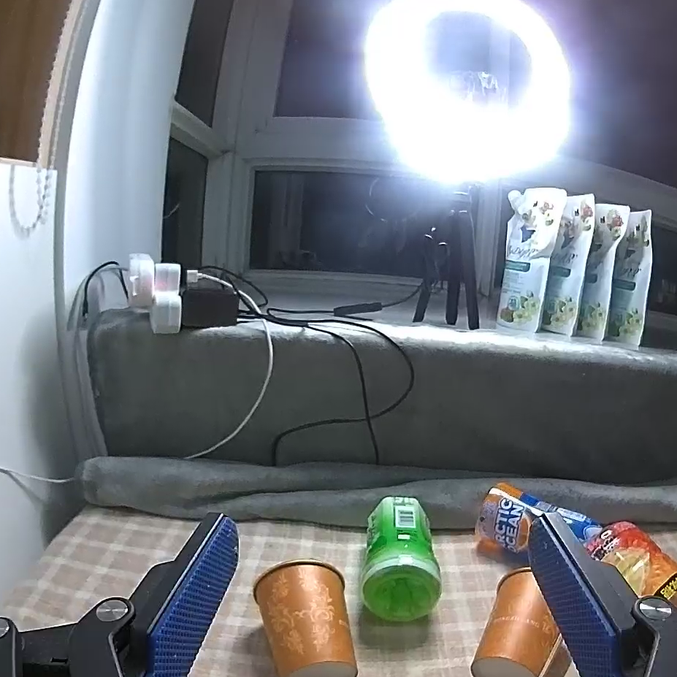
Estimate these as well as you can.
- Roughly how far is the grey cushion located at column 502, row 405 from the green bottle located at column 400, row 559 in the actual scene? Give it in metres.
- Approximately 0.23 metres
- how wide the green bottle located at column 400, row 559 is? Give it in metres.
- Approximately 0.06 metres
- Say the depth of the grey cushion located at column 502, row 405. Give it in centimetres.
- Approximately 49 centimetres
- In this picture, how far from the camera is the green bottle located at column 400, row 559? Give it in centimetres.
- Approximately 33 centimetres
